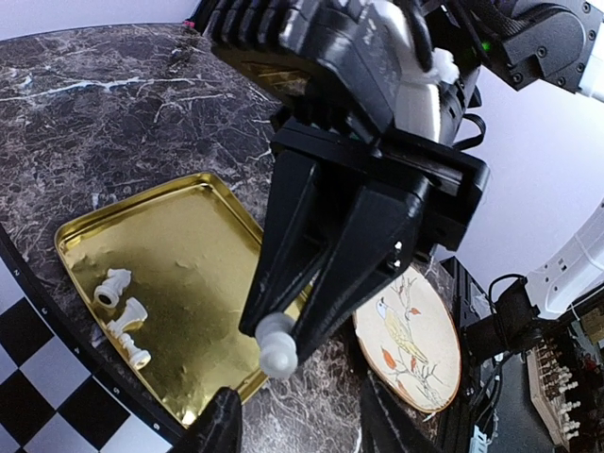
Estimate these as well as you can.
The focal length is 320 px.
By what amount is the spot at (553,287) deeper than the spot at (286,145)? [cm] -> Around 17.0 centimeters
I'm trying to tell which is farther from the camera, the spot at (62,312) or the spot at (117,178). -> The spot at (117,178)
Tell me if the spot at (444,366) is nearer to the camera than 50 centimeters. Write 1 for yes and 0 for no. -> 1
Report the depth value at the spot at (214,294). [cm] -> Around 25.0 centimeters
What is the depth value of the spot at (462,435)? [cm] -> Around 31.9 centimeters
